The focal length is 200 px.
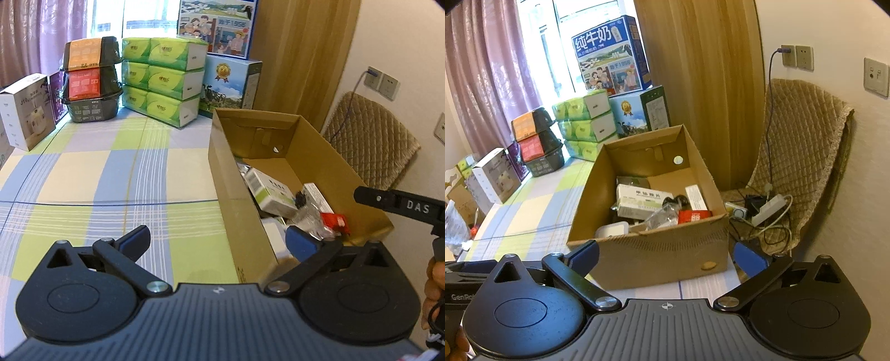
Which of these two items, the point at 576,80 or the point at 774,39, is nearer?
the point at 774,39

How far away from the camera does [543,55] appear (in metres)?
1.29

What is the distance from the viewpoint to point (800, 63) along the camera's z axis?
0.51 meters

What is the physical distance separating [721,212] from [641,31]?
2.387ft

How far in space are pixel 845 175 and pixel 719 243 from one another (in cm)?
55.7

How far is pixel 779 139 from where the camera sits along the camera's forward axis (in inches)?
28.08

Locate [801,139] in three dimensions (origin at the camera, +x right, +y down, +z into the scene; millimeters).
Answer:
(459, -181, 582)

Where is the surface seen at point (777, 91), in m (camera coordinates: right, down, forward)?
(0.424, -0.382, 0.644)

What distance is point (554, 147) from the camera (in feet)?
2.38

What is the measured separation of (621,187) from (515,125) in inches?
23.42

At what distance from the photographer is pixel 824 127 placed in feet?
1.51

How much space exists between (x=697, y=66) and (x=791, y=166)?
0.53 metres

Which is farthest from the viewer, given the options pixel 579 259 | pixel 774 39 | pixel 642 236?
pixel 774 39

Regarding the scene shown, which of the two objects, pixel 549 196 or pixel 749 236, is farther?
pixel 749 236

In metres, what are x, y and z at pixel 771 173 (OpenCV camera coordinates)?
(0.451, -0.081, 0.814)

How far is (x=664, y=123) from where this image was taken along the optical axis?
2.354 feet

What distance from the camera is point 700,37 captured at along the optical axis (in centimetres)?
64.4

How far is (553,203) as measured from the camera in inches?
23.13

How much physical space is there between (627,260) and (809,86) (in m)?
0.70

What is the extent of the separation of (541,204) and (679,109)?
63.7 cm

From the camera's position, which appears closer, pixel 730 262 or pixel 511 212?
pixel 730 262

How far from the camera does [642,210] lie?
38.4 cm

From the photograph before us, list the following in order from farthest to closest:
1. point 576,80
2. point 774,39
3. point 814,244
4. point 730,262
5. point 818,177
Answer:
point 576,80, point 814,244, point 774,39, point 818,177, point 730,262
